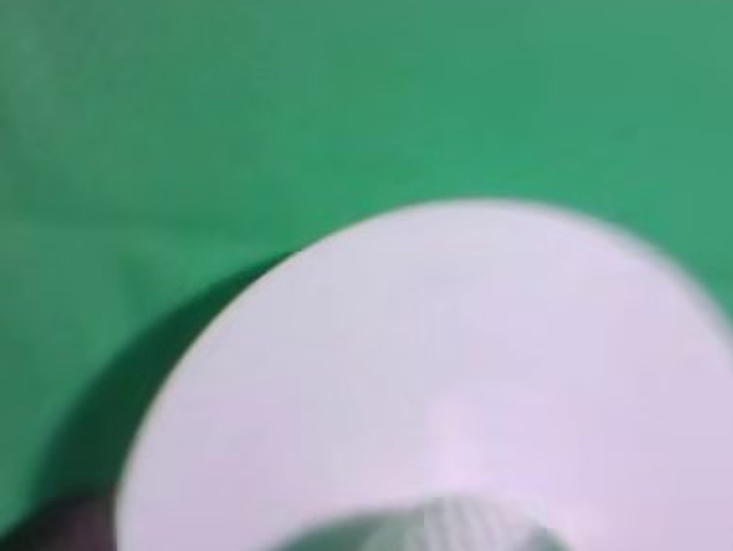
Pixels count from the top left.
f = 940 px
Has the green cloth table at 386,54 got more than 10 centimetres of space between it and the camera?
Yes

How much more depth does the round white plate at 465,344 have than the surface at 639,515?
Depth difference is 6.9 centimetres.

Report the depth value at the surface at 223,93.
Somewhere near 18.6 centimetres.

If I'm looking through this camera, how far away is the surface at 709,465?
About 17.8 centimetres from the camera.

